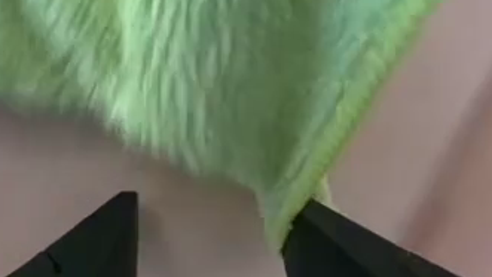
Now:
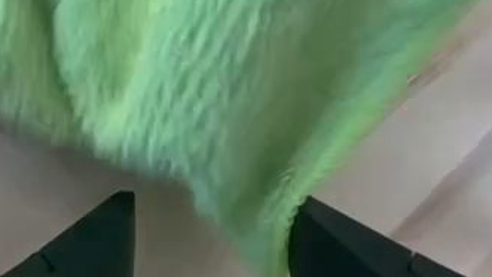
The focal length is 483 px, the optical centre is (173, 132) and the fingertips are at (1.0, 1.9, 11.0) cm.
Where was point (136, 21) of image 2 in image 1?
out of view
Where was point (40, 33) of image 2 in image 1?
[24, 16]
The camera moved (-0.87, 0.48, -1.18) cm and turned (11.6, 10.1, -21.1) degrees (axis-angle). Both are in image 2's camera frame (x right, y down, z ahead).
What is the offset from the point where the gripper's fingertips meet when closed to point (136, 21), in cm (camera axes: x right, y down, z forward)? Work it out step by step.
In image 1: out of view, so can't triangulate
Depth: about 9.6 cm
Right of the camera = (x - centre x) * depth / focal length = (136 - 173) * 9.6 / 483 = -0.7 cm
Down from the camera = (y - centre y) * depth / focal length = (21 - 132) * 9.6 / 483 = -2.2 cm
From the fingertips = (right, down, depth) - fingertips = (-0.7, -2.2, 9.6) - (1.0, 1.9, 11.0) = (-1.7, -4.1, -1.4) cm
Between the fingers? no
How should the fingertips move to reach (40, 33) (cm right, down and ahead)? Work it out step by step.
In image 1: (24, 16)
Lens distortion: small
With the camera's turn undone = (24, 16) rotated by (-11.6, -10.1, 21.1) degrees = (-29, 48)
Shift in x = -29 - 40 = -69 px
Pixels from centre = -29 - 173 = -202 px
Depth = (focal length * move right - pixels from centre * move ahead) / shift = (483 * (-0.87) - (-202) * (-1.18)) / (-69) = (-420.21 - 238.36) / (-69) = -658.57 / (-69) = 9.5 cm
Right of the camera = (x - centre x) * depth / focal length = (40 - 173) * 9.5 / 483 = -2.6 cm
Down from the camera = (y - centre y) * depth / focal length = (33 - 132) * 9.5 / 483 = -1.9 cm
From the fingertips = (right, down, depth) - fingertips = (-2.6, -1.9, 9.5) - (1.0, 1.9, 11.0) = (-3.6, -3.8, -1.5) cm
Between the fingers? no
